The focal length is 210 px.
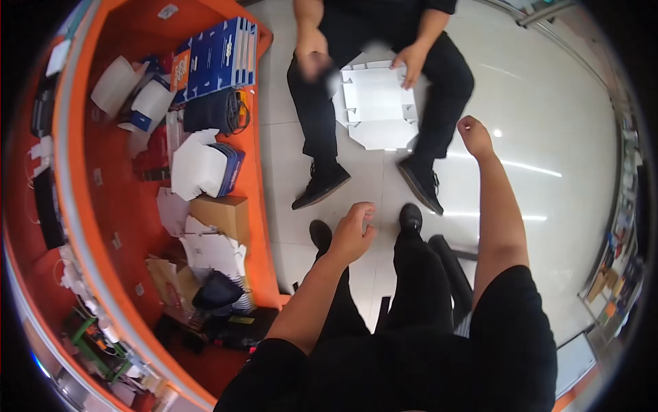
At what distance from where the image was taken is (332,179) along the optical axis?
876mm

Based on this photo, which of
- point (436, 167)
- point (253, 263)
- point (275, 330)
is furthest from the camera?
point (253, 263)

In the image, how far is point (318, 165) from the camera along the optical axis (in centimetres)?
86.6

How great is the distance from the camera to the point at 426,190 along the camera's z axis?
0.803m

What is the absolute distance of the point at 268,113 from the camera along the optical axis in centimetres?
87.1

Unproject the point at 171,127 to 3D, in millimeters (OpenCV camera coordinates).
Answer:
(-659, -360, 651)

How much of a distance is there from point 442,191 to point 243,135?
86.1 centimetres

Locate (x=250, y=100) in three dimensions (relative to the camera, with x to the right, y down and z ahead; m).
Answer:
(-0.297, -0.423, 0.677)

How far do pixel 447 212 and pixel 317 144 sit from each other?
64.6cm

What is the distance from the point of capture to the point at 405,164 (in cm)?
80.0

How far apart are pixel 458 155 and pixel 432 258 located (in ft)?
1.718

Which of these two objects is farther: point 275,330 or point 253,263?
point 253,263

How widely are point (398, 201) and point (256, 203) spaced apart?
0.629 metres

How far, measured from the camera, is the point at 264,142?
0.939m

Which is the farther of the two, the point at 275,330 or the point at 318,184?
the point at 318,184

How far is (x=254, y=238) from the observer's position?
0.901 m

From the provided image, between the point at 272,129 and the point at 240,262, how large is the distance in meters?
0.602

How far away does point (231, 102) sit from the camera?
1.963 ft

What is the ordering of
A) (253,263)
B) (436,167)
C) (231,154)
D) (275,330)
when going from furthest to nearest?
(253,263) → (436,167) → (231,154) → (275,330)

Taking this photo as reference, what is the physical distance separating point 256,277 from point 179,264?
1.377 feet

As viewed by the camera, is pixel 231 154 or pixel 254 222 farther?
pixel 254 222

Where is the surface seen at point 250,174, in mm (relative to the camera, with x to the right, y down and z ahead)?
(-313, -156, 798)

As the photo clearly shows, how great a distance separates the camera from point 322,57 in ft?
1.526
